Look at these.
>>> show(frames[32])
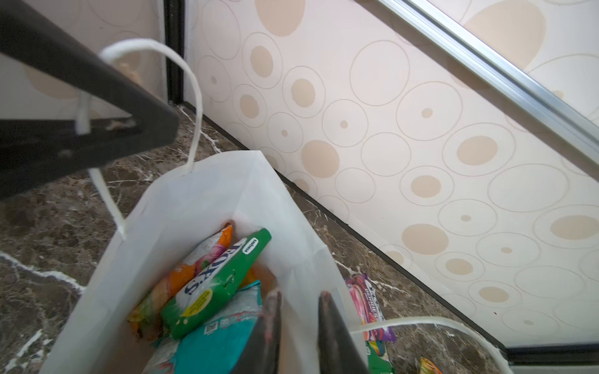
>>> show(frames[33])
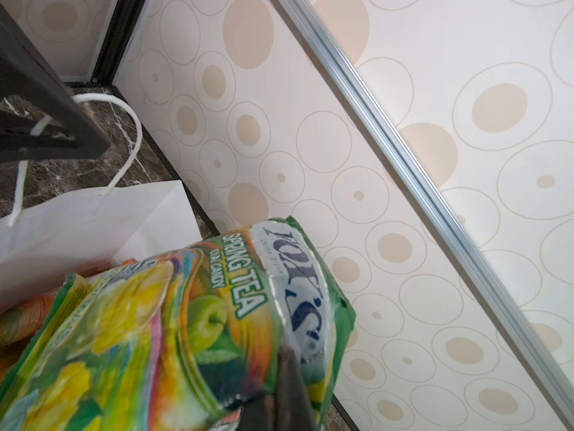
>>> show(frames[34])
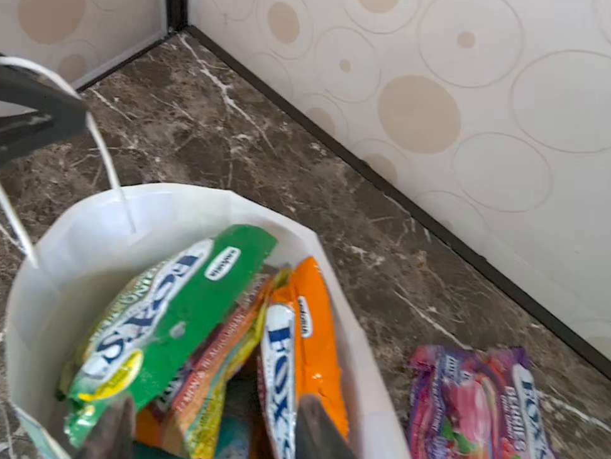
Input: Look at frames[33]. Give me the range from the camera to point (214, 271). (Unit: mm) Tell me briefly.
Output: 104 millimeters from the camera.
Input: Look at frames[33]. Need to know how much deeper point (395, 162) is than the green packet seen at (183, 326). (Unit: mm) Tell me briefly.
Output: 330 millimeters, approximately.
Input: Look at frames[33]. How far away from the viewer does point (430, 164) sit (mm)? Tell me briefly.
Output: Depth: 430 millimeters.
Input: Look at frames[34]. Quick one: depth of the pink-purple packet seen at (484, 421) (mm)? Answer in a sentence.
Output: Its depth is about 478 millimeters.
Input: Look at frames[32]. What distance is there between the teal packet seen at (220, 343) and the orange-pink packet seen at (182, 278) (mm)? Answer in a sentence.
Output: It comes to 102 millimeters.
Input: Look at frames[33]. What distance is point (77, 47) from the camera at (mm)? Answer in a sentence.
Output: I'd say 542 millimeters.
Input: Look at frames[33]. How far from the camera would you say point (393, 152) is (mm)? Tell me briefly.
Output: Close to 418 millimeters.
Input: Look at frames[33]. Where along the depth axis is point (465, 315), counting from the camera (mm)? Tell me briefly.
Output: About 498 millimeters.
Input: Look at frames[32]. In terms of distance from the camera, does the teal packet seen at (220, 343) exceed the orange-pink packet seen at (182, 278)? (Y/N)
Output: N
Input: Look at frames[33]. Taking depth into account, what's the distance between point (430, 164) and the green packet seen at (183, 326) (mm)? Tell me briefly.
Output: About 442 millimeters apart.
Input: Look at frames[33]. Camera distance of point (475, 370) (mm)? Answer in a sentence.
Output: It's roughly 529 millimeters from the lens.
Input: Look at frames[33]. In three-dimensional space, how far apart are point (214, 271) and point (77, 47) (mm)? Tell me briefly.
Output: Roughly 694 millimeters.
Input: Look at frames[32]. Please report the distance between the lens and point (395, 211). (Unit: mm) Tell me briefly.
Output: About 537 millimeters.
